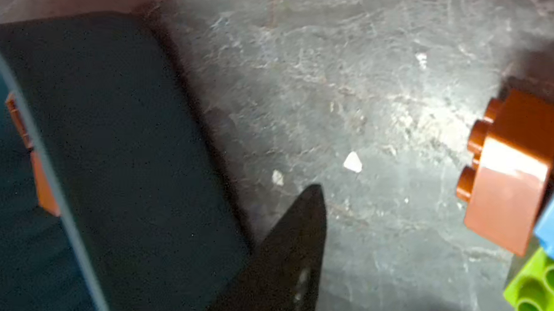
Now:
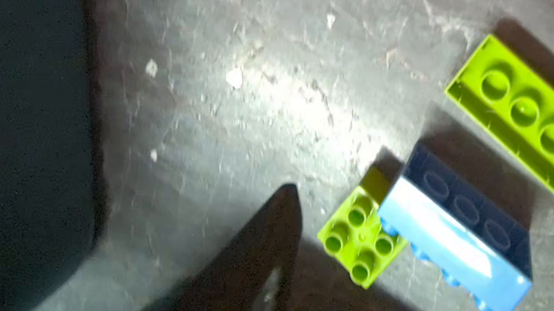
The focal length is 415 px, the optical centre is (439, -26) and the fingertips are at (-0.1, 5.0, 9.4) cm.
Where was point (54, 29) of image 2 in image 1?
[177, 174]
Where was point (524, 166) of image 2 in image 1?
out of view
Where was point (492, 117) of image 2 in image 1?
out of view
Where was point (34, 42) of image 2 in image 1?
[160, 196]
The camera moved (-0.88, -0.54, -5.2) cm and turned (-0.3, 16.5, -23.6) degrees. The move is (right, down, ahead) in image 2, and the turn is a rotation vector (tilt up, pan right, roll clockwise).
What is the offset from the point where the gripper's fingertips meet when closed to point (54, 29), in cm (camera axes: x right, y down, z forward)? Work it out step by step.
Same point in image 1: (177, 174)
Lens distortion: small
With the camera's turn undone = (177, 174) rotated by (0.3, -16.5, 23.6) degrees = (-118, 45)
Shift in x = -118 - 54 = -172 px
Pixels from centre = -118 - 439 = -557 px
Depth = (focal length · move right - pixels from centre · move ahead) / shift = (415 · (-0.88) - (-557) · (-5.2)) / (-172) = (-365.2 - 2896.4) / (-172) = -3261.6 / (-172) = 19.0 cm
Right of the camera = (x - centre x) · depth / focal length = (54 - 439) · 19.0 / 415 = -17.6 cm
Down from the camera = (y - centre y) · depth / focal length = (29 - (-26)) · 19.0 / 415 = 2.5 cm
Offset = (right, down, depth) - fingertips = (-17.6, 2.5, 19.0) - (-0.1, 5.0, 9.4) = (-17.5, -2.5, 9.6) cm
Would the fingertips close on that exact spot? no
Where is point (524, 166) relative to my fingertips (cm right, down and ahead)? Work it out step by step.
Same point in image 1: out of view, so can't triangulate
Depth by eye ≈ 17.6 cm
Right of the camera ≈ 3.6 cm
Down from the camera ≈ 7.6 cm
Offset = (right, down, depth) - fingertips = (3.6, 7.6, 17.6) - (-0.1, 5.0, 9.4) = (3.7, 2.6, 8.2) cm
Would the fingertips close on that exact spot? no
